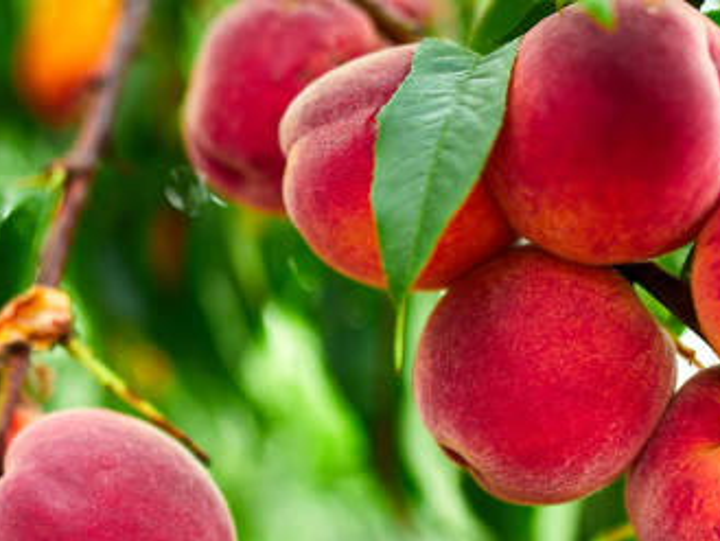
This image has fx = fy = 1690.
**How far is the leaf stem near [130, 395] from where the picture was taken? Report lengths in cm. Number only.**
48.1

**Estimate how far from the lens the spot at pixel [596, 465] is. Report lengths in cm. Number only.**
41.2

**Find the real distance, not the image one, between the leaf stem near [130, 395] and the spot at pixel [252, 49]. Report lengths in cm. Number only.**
12.2

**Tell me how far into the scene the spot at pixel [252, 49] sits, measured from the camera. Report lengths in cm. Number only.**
52.5

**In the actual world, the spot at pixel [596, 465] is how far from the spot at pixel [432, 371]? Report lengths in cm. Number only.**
4.7

